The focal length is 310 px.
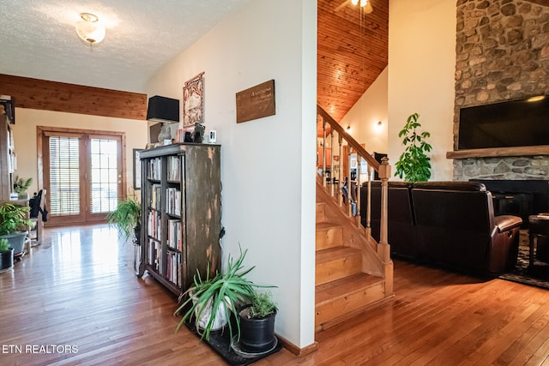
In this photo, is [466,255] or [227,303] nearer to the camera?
[227,303]

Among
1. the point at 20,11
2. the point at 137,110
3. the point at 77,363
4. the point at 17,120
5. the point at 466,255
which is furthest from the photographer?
the point at 137,110

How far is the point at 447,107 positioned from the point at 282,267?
5.38m

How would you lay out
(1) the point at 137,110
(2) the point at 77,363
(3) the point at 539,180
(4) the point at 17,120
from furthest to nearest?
(1) the point at 137,110, (4) the point at 17,120, (3) the point at 539,180, (2) the point at 77,363

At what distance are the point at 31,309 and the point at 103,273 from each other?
3.02ft

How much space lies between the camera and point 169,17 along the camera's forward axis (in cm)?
256

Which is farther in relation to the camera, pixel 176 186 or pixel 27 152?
pixel 27 152

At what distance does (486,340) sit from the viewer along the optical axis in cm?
206

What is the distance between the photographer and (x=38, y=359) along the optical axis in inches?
72.9

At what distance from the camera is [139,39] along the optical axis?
9.89 ft

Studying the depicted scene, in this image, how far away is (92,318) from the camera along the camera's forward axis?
2.38 m

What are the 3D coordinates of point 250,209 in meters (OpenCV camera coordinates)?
(-0.18, 0.20, 2.34)

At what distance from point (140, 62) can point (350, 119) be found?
6.99m

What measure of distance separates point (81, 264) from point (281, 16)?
3605 mm

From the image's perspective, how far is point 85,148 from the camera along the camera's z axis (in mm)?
6852

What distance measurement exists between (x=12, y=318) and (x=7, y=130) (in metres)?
3.03

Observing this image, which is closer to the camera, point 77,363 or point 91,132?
point 77,363

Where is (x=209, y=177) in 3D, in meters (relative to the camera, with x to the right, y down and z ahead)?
(-0.53, -0.05, 2.54)

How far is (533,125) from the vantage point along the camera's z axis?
489 centimetres

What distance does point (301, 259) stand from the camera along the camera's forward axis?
6.28 ft

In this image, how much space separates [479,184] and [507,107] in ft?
10.2

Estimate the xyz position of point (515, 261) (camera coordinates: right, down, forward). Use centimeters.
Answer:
(268, 87, 345)

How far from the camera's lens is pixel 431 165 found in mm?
6105
